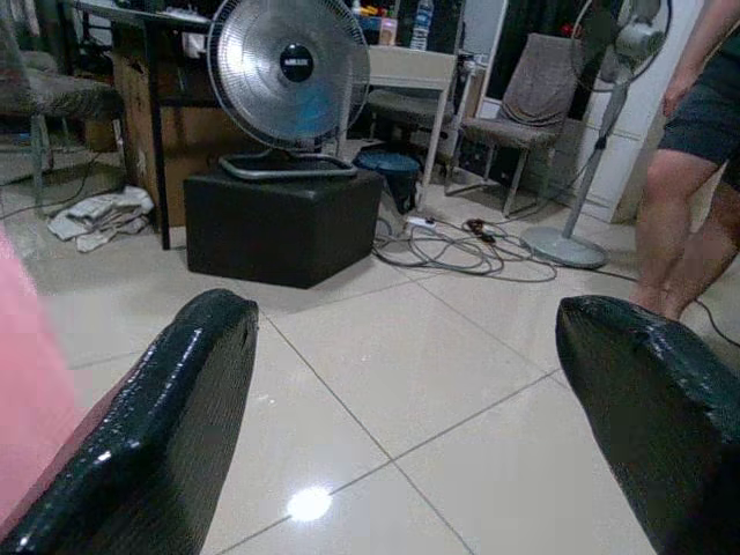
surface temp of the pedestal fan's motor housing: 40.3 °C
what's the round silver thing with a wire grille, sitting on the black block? a fan
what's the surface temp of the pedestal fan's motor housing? 40.3 °C
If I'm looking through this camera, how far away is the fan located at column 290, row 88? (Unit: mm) 1257 mm
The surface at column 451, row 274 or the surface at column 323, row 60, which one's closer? the surface at column 323, row 60
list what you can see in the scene two fans, chairs, black box-like stool, table, water bottle, blue-black bin, cables, crumpled cloth, a person's legs, gripper fingers
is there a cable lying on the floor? yes
